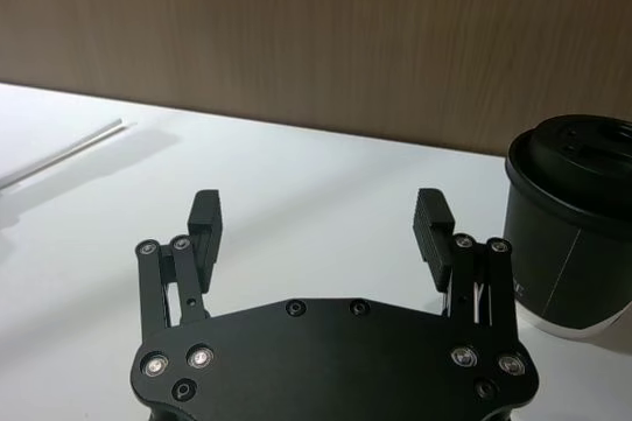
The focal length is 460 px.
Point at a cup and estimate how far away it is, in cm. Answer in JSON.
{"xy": [584, 213], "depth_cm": 20.1}
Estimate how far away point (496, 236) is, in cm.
33.6
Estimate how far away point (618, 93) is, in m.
0.35
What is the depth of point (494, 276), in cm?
14.2
